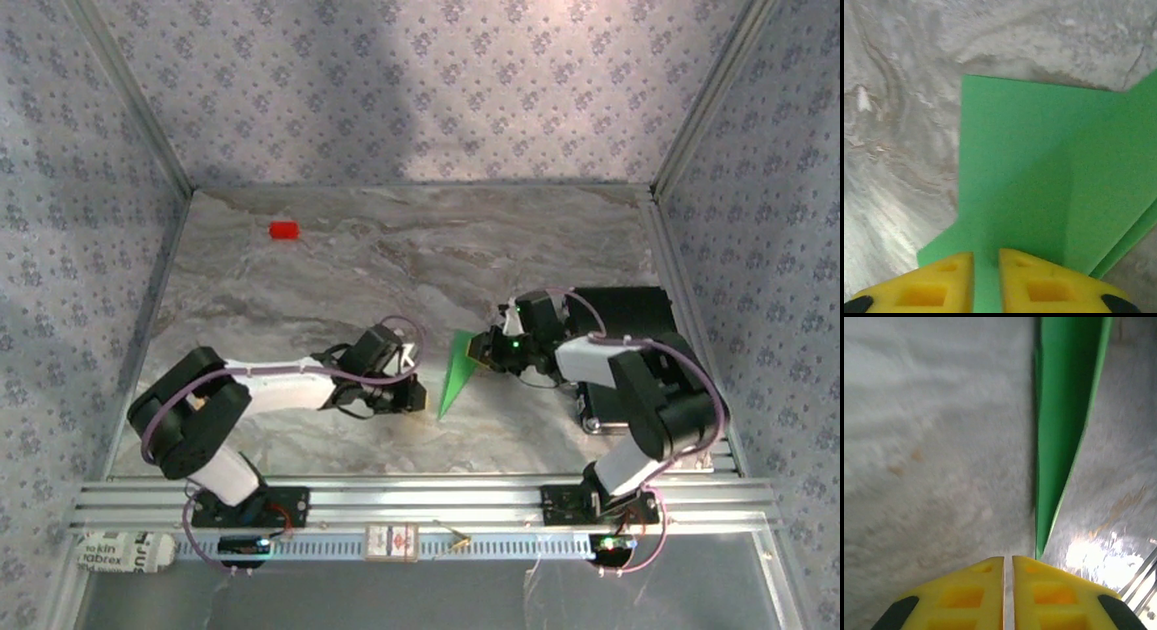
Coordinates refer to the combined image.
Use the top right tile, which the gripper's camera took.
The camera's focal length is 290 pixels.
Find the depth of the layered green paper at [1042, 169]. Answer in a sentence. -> I'd say 0.094 m.
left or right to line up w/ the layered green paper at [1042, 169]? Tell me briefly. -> Right, I think.
